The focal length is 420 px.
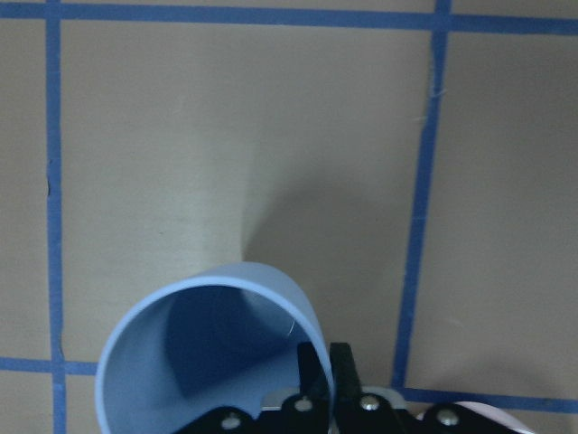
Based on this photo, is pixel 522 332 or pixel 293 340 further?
pixel 522 332

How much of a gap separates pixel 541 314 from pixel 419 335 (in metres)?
0.08

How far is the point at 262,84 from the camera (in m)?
0.26

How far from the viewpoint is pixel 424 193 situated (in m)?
0.26

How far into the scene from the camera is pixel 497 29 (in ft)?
0.81

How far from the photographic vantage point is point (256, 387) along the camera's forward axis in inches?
8.62

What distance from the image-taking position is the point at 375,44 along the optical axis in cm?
25.2

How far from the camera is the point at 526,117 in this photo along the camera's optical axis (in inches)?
9.94

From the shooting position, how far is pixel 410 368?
0.28m

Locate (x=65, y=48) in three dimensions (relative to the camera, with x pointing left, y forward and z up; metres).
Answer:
(0.142, 0.263, 0.107)

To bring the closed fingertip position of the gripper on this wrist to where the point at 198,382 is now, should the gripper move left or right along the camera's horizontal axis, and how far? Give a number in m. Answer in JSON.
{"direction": "left", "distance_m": 0.058}

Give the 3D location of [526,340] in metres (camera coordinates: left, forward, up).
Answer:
(-0.153, 0.273, -0.079)

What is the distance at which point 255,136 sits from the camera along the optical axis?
0.26m

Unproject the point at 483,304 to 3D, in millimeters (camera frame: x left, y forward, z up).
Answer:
(-125, 271, -55)

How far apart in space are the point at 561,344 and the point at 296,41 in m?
0.26

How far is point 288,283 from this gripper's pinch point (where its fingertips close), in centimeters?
7.2

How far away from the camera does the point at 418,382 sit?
28.2 cm

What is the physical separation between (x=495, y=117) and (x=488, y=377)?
16.8 centimetres

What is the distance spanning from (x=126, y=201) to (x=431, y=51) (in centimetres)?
21.3

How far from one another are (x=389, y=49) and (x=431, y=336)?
0.18 metres

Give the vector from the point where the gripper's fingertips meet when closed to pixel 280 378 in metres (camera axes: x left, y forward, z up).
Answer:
(0.018, 0.062, -0.027)

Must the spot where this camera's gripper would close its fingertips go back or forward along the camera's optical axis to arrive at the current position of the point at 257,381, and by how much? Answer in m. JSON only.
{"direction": "forward", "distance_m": 0.064}

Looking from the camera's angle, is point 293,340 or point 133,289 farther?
point 133,289

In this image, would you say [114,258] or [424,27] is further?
[114,258]

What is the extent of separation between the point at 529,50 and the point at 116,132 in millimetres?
258
